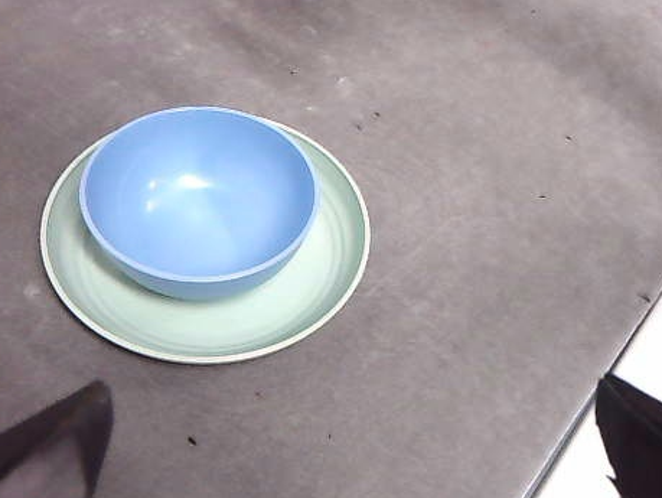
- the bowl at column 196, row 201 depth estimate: 44.5 centimeters
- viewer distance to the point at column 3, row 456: 9.5 centimeters
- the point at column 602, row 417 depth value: 11.7 centimeters
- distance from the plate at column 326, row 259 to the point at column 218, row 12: 28.6 centimeters
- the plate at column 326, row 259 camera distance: 43.1 centimeters
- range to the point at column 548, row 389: 40.4 centimeters
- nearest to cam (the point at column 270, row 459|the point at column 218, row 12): the point at column 270, row 459
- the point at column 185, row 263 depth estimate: 42.2 centimeters
